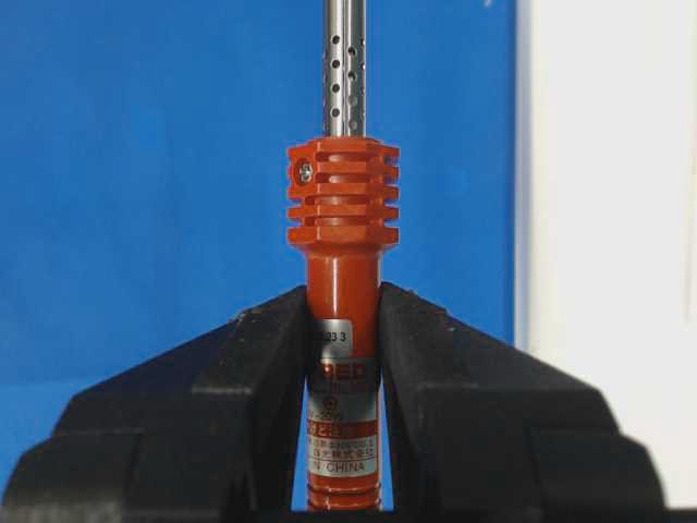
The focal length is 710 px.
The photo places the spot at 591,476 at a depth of 70 mm.
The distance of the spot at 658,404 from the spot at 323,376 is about 268 mm.
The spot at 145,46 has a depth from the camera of 298 mm.
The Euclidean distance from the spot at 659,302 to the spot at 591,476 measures 309 mm.
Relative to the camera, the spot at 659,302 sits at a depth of 350 mm.
